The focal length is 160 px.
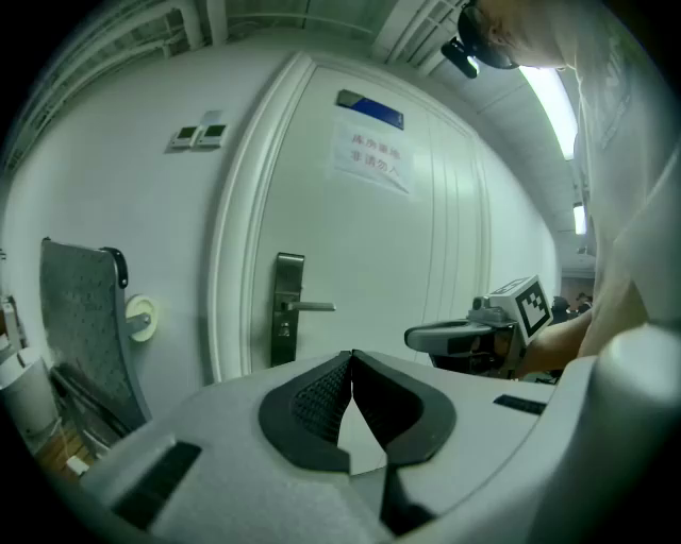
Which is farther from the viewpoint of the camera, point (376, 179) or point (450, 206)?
point (450, 206)

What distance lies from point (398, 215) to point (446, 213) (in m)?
0.244

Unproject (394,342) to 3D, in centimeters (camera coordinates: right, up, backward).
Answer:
(17.6, -24.3, -51.0)

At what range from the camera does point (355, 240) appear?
467 millimetres

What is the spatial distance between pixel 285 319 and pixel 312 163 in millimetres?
459

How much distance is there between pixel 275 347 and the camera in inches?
15.89

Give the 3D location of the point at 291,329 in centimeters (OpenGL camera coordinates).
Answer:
(-14.1, -15.8, -41.3)

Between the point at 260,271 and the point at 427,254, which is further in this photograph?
the point at 427,254

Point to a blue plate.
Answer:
(368,107)

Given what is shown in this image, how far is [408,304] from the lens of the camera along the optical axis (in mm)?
521

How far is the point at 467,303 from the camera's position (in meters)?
0.608

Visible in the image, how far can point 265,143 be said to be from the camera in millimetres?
367

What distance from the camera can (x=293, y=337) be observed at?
1.363 feet

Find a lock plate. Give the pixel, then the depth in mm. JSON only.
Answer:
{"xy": [287, 307], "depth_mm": 359}

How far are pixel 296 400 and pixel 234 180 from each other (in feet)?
1.610

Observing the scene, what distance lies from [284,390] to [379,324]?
0.472 meters

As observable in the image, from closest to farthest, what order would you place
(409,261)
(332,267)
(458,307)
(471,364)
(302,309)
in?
(471,364), (302,309), (332,267), (409,261), (458,307)

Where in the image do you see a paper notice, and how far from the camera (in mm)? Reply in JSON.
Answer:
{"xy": [370, 153], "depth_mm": 470}

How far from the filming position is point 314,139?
41.9 cm

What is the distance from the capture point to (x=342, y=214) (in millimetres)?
452
